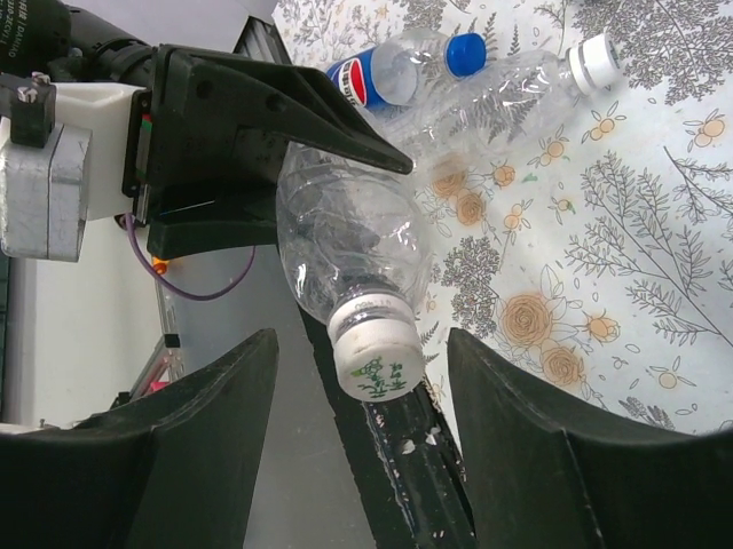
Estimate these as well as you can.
The photo places the white ribbed cap seen at x=596, y=63 at a depth of 26.7 centimetres.
To grasp the blue cap seen at x=464, y=52, the gripper must open about 3.3 centimetres.
Between the blue cap seen at x=464, y=52 and the blue-labelled bottle, the one lying at greater depth is the blue-labelled bottle.
Between the blue cap seen at x=464, y=52 and the white ribbed cap seen at x=596, y=63, the distance is 10.9 centimetres.
